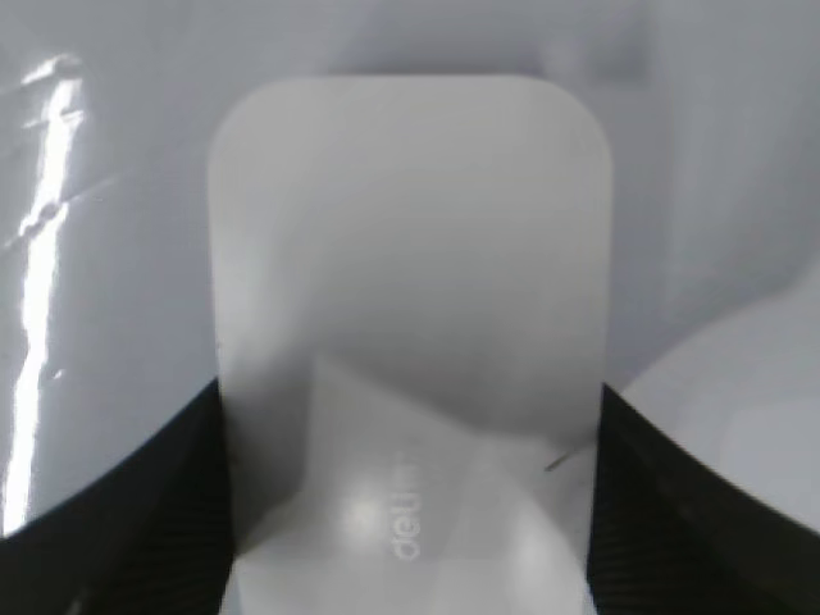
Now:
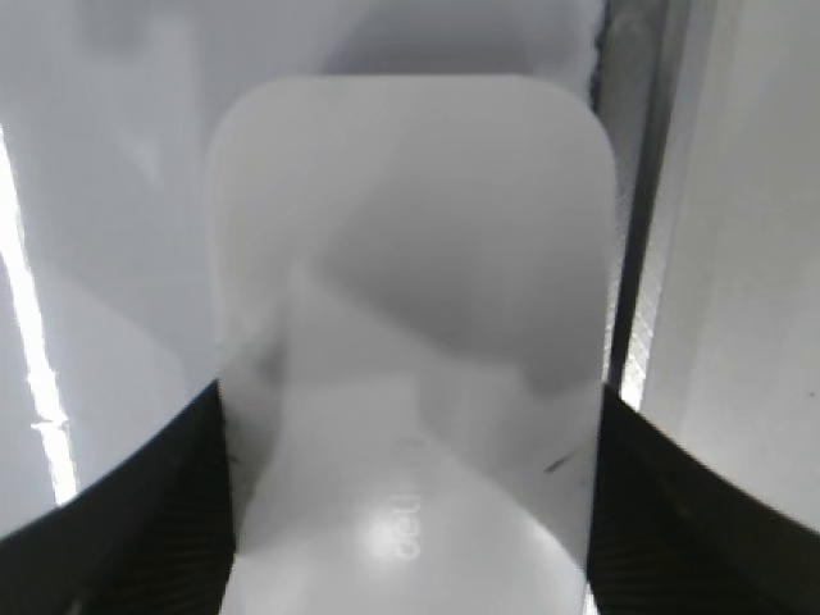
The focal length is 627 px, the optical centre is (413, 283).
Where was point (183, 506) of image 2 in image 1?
on the gripper
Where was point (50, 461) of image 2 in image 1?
out of view
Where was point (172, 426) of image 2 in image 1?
on the gripper
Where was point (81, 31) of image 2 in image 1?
out of view
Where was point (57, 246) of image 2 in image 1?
out of view
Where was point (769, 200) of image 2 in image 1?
out of view
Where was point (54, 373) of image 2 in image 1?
out of view
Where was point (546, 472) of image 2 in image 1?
moved
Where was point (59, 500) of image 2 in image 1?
out of view
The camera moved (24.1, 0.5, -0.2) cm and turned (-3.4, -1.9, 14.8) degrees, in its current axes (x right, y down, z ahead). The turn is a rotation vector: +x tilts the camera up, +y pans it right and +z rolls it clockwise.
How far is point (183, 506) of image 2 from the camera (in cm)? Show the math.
Match in image 1: it moves with the camera, so can't triangulate
Estimated depth ≈ 8.6 cm
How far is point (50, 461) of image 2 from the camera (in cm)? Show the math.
Match in image 1: out of view, so can't triangulate
Estimated depth ≈ 14.5 cm
